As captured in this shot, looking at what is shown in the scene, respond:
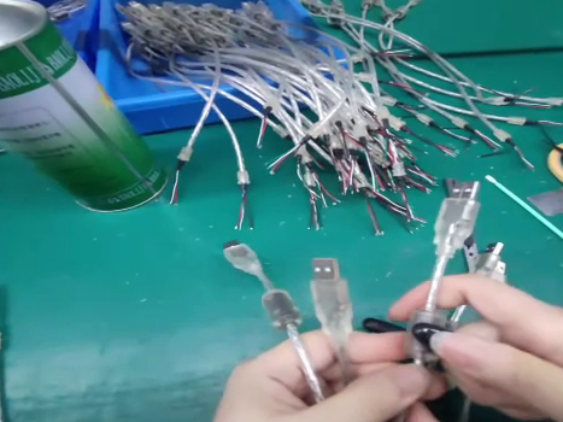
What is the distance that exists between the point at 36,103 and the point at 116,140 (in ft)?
0.214

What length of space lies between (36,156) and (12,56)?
3.39 inches

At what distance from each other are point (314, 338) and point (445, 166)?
25.2 cm

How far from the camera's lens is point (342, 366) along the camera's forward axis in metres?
0.171

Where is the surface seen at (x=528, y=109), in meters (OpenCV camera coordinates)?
(0.260, -0.141, 0.377)

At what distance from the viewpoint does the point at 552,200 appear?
1.018 ft

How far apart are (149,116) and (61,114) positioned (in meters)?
0.151

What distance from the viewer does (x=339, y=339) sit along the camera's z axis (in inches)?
6.71

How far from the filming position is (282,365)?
6.70 inches

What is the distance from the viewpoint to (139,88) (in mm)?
441

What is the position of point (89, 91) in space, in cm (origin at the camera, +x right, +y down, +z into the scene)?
(-12.2, -10.2, 25.0)

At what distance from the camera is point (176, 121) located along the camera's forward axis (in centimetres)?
38.7

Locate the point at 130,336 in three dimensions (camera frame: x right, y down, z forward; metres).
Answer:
(-0.101, 0.112, 0.273)

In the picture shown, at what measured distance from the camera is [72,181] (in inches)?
11.73

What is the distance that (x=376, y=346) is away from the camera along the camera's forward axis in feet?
0.558

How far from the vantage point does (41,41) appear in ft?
0.665
